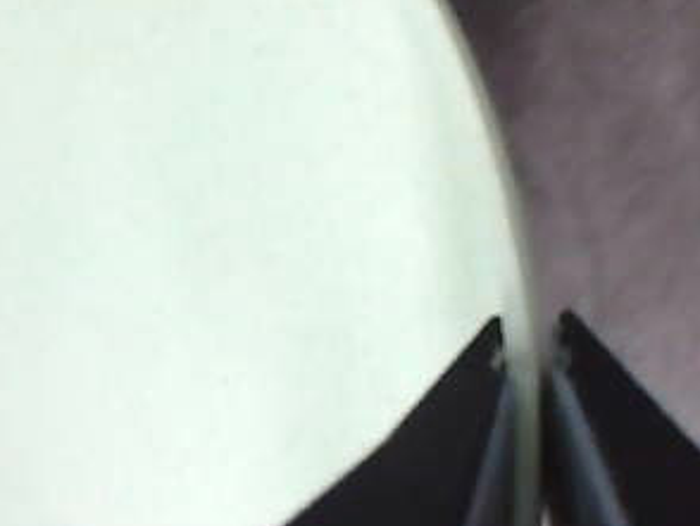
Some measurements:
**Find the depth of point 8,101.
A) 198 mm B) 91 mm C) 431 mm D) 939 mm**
A

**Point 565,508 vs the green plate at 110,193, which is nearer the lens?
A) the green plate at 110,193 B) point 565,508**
B

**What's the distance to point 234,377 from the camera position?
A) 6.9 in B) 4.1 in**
A

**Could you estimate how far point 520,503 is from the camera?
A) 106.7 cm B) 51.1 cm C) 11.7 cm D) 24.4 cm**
C

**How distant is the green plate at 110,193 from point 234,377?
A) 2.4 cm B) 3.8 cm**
B

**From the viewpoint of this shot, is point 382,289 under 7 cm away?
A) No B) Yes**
A

